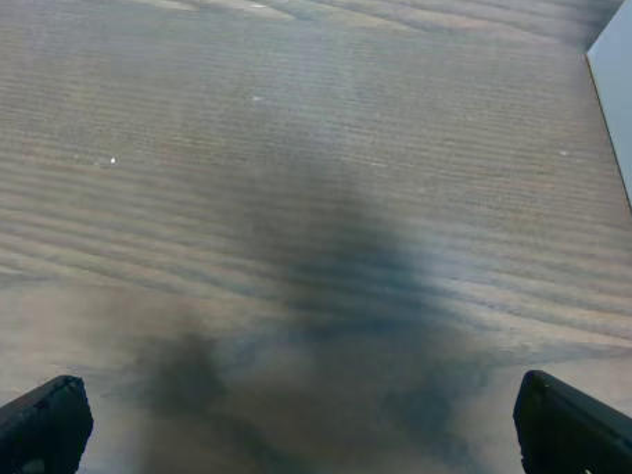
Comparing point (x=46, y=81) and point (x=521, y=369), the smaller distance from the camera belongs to point (x=521, y=369).
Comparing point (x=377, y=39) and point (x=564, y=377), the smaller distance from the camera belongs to point (x=564, y=377).
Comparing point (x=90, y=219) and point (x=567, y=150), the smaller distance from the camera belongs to point (x=90, y=219).
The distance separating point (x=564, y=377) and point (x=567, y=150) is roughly 12 cm.
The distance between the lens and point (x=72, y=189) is 21 cm.
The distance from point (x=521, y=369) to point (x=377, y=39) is 19 cm.
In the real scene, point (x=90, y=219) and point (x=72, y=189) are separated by 2 cm, point to point.
